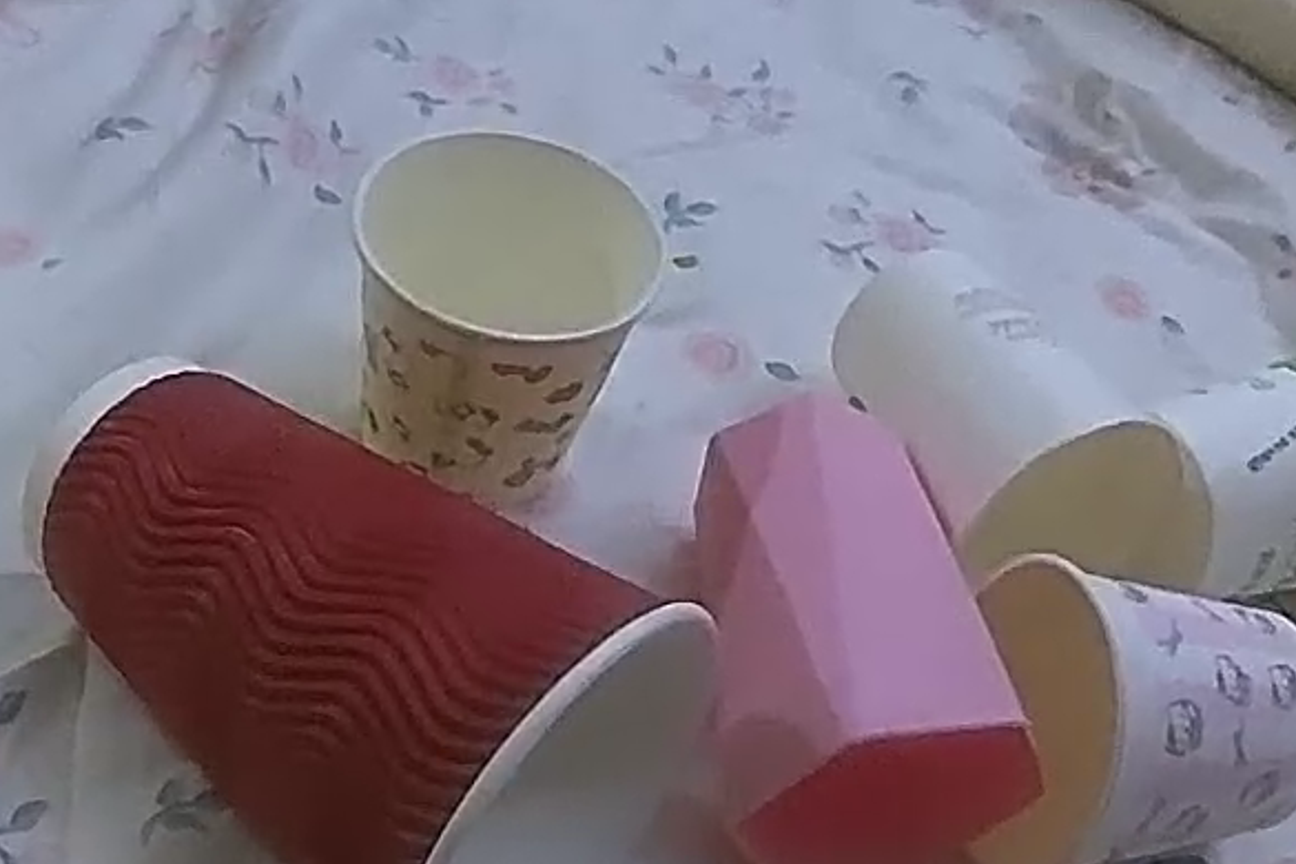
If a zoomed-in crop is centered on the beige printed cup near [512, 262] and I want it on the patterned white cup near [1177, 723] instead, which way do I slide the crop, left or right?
right
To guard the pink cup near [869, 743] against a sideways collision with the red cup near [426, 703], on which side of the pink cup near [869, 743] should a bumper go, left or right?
left
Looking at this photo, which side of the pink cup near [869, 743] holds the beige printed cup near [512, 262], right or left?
left
